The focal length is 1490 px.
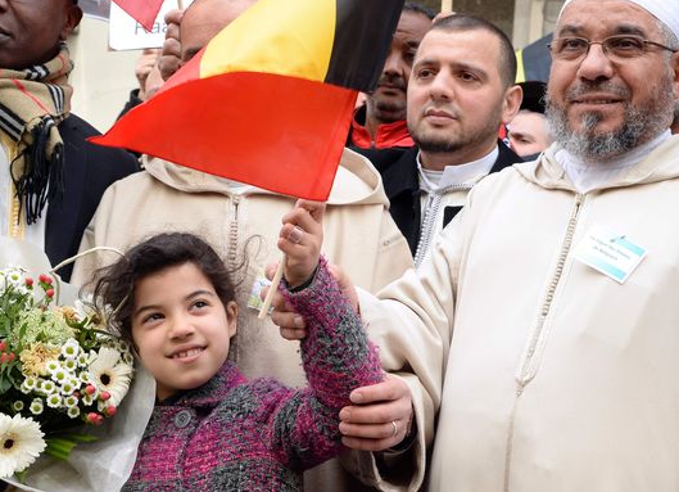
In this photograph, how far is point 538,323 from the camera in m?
4.25

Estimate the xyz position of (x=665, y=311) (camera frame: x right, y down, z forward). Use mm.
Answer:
(894, 180, 4104)

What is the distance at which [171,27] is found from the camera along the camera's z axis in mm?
5638

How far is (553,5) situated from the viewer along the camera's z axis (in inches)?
441

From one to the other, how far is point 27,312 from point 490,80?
2328 millimetres

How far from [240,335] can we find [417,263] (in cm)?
93

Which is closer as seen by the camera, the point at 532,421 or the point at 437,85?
the point at 532,421

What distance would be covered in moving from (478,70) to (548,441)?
2.02 metres

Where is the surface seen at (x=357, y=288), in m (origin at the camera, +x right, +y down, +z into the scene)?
(0.05, 0.12, 4.37)

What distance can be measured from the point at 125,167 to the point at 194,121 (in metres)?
1.30

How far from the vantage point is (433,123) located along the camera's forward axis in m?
5.57

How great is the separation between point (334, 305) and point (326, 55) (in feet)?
2.15

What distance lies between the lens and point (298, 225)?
388cm

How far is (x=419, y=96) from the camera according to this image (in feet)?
18.3

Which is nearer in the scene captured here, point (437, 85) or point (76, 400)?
point (76, 400)

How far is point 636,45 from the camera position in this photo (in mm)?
4603

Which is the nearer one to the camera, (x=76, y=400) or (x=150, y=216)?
(x=76, y=400)

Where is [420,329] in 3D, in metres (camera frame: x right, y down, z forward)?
(0.24, 0.25, 4.42)

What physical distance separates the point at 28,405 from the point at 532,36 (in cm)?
758

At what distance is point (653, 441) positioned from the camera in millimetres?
4025

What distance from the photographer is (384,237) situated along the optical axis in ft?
15.6
